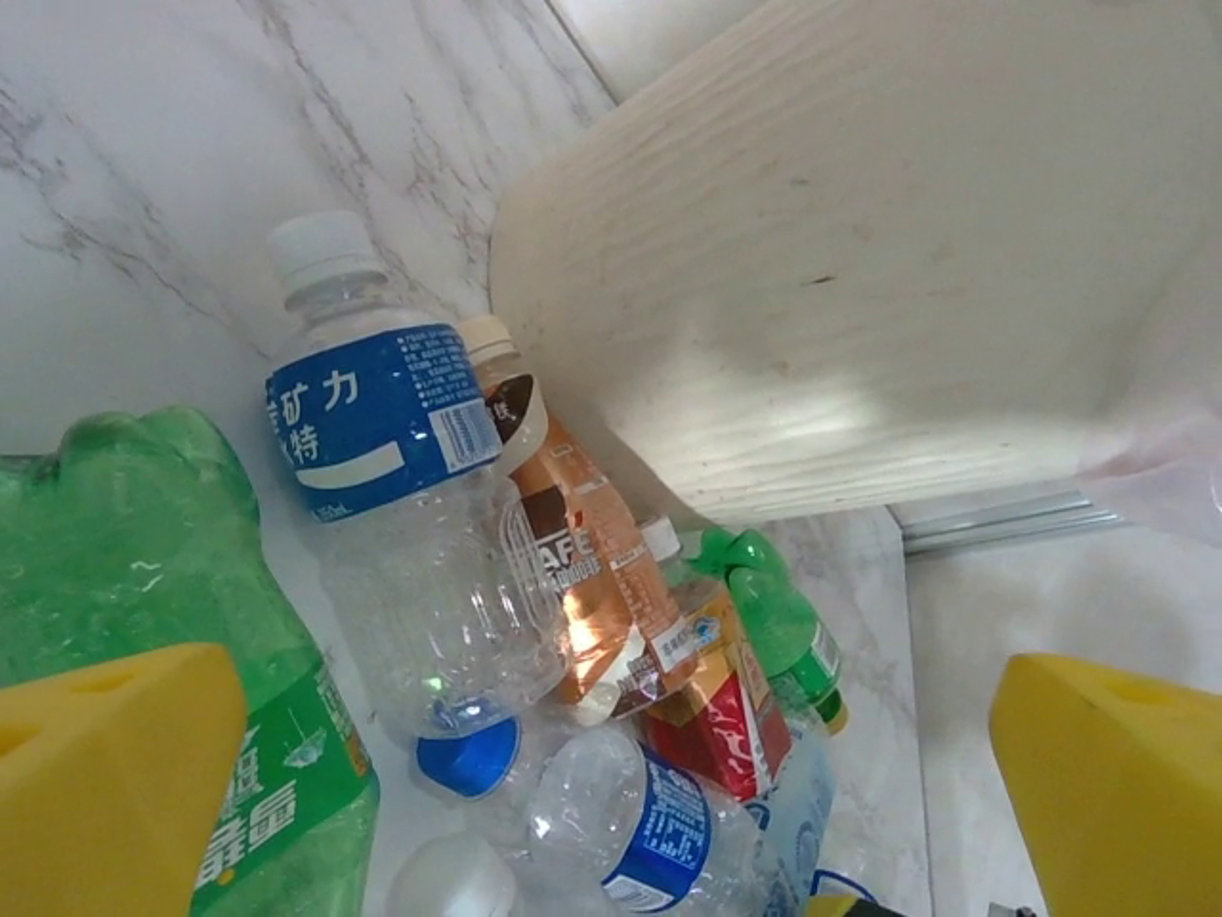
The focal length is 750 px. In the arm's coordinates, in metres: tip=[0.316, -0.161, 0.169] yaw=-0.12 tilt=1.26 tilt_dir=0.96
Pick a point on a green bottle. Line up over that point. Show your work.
Green bottle: at (174, 575)
Spot straight below the gripper: (69, 746)
Error right in the picture ≈ -0.012 m, ignoring height (the point only appears right of the landing spot because of the viewpoint)
Error up in the picture ≈ 0.030 m
Picture right, in the arm's axes = (cos(yaw), sin(yaw)) = (cos(-0.12), sin(-0.12)) = (0.993, -0.120)
Picture up, in the arm's axes = (-sin(yaw), cos(yaw)) = (0.120, 0.993)
Move = error right × picture right + error up × picture up = -0.012 × (0.993, -0.120) + 0.030 × (0.120, 0.993) = (-0.008, 0.031) m
Goal = tip + move = (0.316, -0.161) + (-0.008, 0.031) = (0.308, -0.130) m
Distance to move = √((-0.008)² + 0.031²) = 0.032 m
Already lined up (within 0.02 m)? 0.032 ≥ 0.02, so no
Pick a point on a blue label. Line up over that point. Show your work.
Blue label: at (384, 480)
Spot straight below the gripper: (69, 746)
Error right in the picture ≈ 0.037 m
Error up in the picture ≈ 0.072 m
Picture right, in the arm's axes = (cos(yaw), sin(yaw)) = (cos(-0.12), sin(-0.12)) = (0.993, -0.120)
Picture up, in the arm's axes = (-sin(yaw), cos(yaw)) = (0.120, 0.993)
Move = error right × picture right + error up × picture up = 0.037 × (0.993, -0.120) + 0.072 × (0.120, 0.993) = (0.045, 0.067) m
Goal = tip + move = (0.316, -0.161) + (0.045, 0.067) = (0.361, -0.094) m
Distance to move = √(0.045² + 0.067²) = 0.081 m
Already lined up (within 0.02 m)? 0.081 ≥ 0.02, so no
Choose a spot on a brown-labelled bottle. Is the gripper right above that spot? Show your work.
Brown-labelled bottle: at (594, 595)
Spot straight below the gripper: (69, 746)
Error right in the picture ≈ 0.136 m
Error up in the picture ≈ 0.064 m
Picture right, in the arm's axes = (cos(yaw), sin(yaw)) = (cos(-0.12), sin(-0.12)) = (0.993, -0.120)
Picture up, in the arm's axes = (-sin(yaw), cos(yaw)) = (0.120, 0.993)
Move = error right × picture right + error up × picture up = 0.136 × (0.993, -0.120) + 0.064 × (0.120, 0.993) = (0.143, 0.047) m
Goal = tip + move = (0.316, -0.161) + (0.143, 0.047) = (0.459, -0.114) m
Distance to move = √(0.143² + 0.047²) = 0.151 m
Lined up (within 0.02 m)? 0.151 ≥ 0.02, so no
